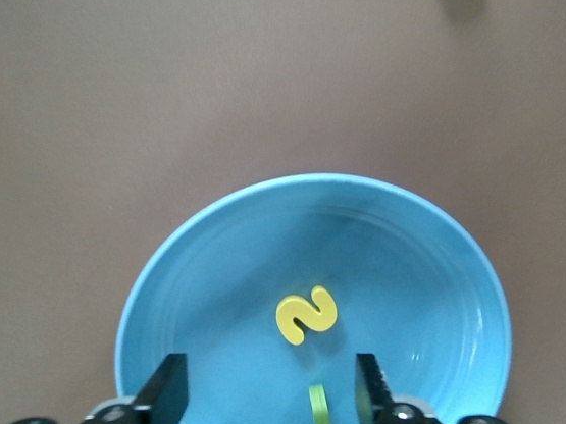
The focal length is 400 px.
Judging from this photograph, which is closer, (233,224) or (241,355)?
(233,224)

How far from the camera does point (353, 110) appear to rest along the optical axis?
0.198 metres

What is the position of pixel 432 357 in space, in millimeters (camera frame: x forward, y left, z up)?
(213, -83, -80)

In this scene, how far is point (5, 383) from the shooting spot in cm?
21.6

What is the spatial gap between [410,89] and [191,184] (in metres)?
0.120

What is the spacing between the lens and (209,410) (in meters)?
0.212

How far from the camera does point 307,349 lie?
0.212 m

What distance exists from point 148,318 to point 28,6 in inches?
6.07

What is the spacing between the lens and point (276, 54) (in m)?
0.192

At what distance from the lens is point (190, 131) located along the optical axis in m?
0.197

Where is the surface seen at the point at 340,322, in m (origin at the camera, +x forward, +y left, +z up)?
(0.210, -0.031, -0.059)

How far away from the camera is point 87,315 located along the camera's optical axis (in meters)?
0.211

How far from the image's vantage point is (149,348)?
194mm

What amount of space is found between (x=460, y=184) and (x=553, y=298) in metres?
0.089

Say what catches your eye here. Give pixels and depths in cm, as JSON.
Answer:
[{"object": "blue plate", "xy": [221, 267], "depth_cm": 19.9}]

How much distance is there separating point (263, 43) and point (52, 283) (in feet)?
0.534
